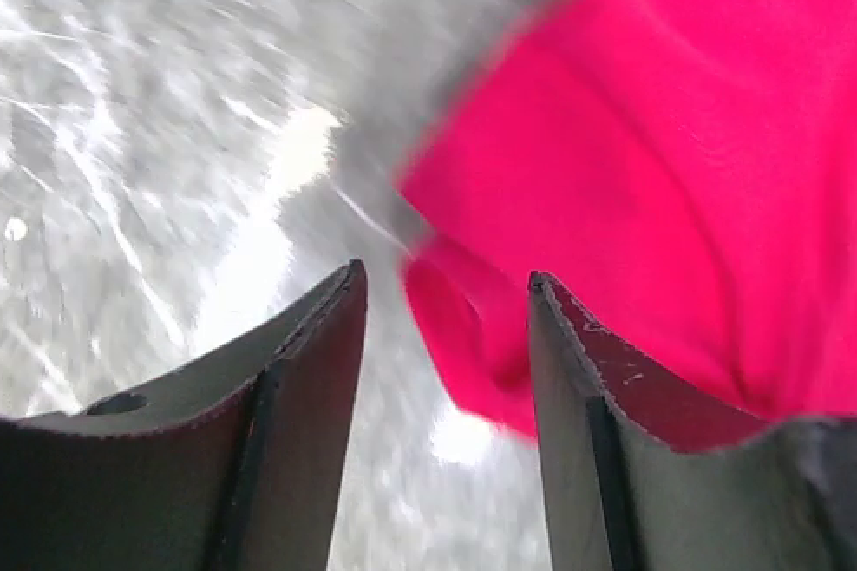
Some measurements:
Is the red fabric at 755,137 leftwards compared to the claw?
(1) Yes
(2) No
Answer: 2
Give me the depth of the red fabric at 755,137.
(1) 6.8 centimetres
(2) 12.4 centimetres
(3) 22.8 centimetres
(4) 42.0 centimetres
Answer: 3
